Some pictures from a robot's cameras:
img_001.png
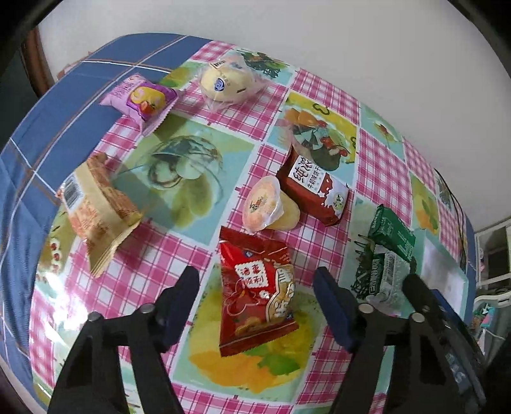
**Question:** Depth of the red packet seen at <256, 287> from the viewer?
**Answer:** 116 mm

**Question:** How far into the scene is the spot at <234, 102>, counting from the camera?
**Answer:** 183 mm

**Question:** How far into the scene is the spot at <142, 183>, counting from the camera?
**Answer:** 155 mm

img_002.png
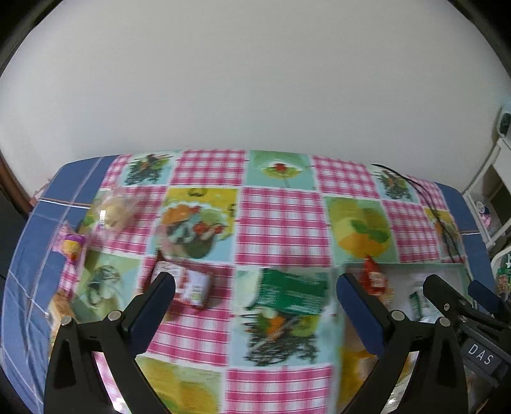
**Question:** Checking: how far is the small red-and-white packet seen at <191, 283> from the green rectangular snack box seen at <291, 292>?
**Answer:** 104 mm

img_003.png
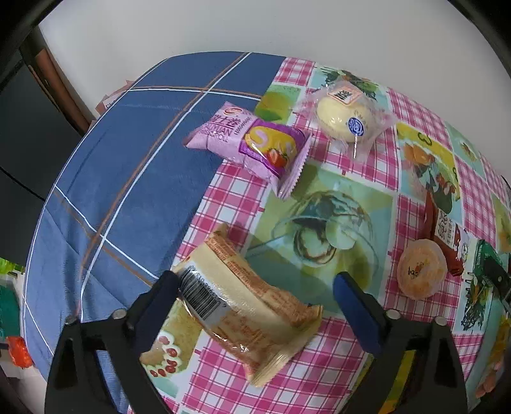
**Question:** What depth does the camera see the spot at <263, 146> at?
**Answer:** 132 mm

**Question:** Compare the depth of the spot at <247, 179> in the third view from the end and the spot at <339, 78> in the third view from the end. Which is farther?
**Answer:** the spot at <339, 78> in the third view from the end

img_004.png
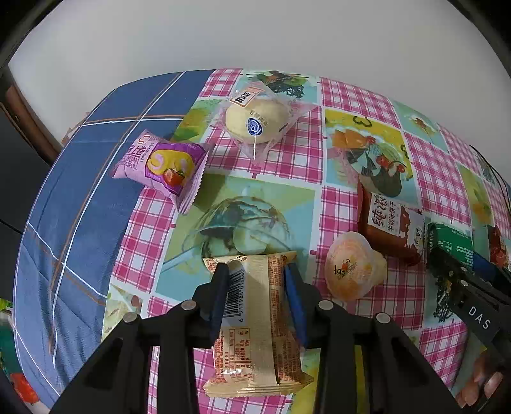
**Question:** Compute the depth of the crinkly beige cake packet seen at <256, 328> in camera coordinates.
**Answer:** 92 mm

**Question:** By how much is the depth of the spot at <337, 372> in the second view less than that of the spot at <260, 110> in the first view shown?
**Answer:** 57 mm

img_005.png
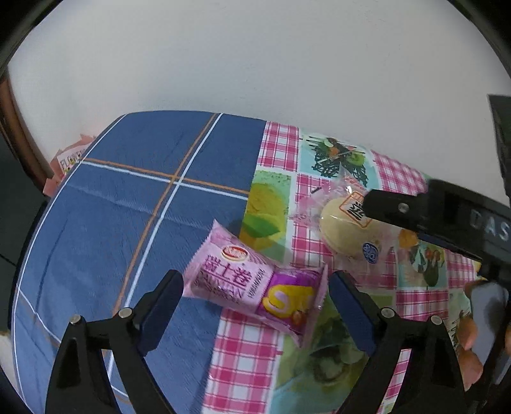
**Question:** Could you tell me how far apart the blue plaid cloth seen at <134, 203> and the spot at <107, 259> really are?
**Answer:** 68 mm

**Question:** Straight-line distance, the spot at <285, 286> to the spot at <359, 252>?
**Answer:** 70 mm

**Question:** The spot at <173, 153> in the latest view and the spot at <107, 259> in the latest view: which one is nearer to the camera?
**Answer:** the spot at <107, 259> in the latest view

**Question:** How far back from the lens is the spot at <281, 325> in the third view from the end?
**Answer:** 90 mm

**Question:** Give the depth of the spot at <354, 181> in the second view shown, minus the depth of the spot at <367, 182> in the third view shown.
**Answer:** 159 mm

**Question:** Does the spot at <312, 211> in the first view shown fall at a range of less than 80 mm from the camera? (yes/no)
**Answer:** no

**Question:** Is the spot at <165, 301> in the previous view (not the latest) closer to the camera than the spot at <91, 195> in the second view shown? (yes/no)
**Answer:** yes

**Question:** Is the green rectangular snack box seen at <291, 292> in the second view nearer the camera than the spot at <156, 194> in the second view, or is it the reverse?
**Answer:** the green rectangular snack box seen at <291, 292> in the second view

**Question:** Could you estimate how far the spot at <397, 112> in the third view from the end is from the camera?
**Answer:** 187 mm

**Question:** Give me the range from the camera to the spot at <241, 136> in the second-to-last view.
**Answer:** 158 mm

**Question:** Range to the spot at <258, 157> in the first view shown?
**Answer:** 191 mm

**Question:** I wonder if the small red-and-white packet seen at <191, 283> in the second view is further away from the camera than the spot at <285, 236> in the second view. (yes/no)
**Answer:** no

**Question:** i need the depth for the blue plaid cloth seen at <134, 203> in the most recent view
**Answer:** 184 mm

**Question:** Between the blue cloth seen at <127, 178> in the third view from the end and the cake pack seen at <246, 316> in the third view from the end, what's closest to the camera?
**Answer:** the cake pack

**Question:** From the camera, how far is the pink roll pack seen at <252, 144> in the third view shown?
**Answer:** 134 mm

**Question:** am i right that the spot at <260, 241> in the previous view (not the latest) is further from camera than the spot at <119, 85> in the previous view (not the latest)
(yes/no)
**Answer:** no

